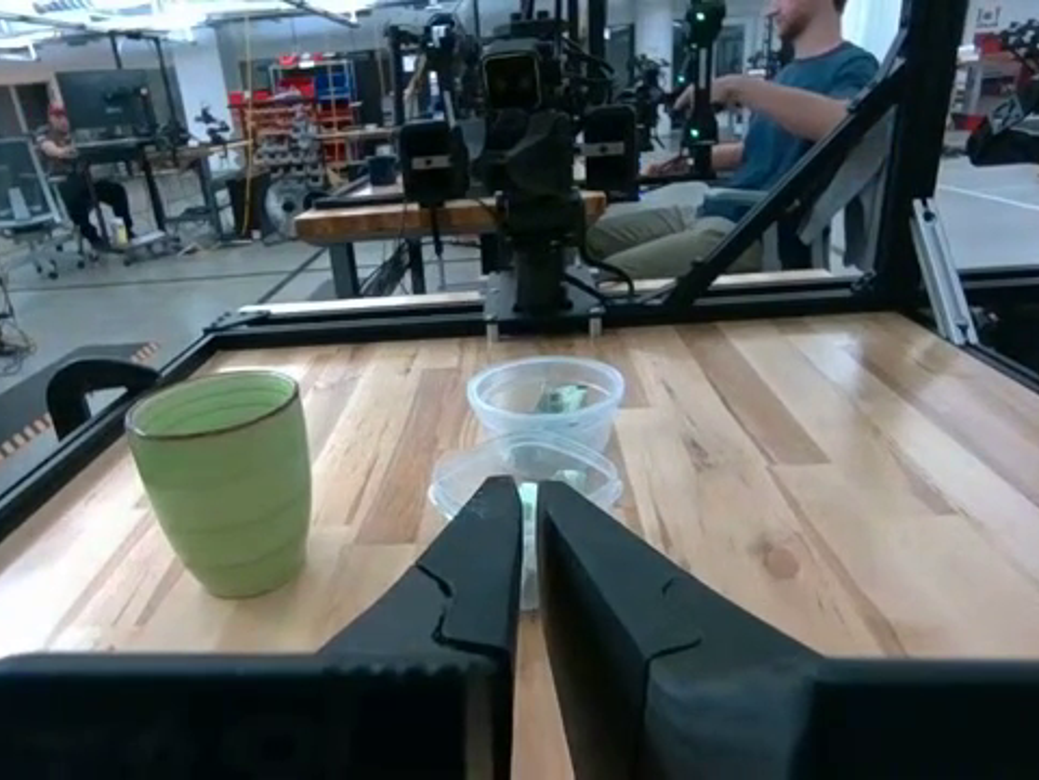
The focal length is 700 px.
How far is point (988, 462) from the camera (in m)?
0.449
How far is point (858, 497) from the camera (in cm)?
42.7
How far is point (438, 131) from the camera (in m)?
0.581
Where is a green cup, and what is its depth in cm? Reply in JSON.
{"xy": [217, 436], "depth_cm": 32.7}
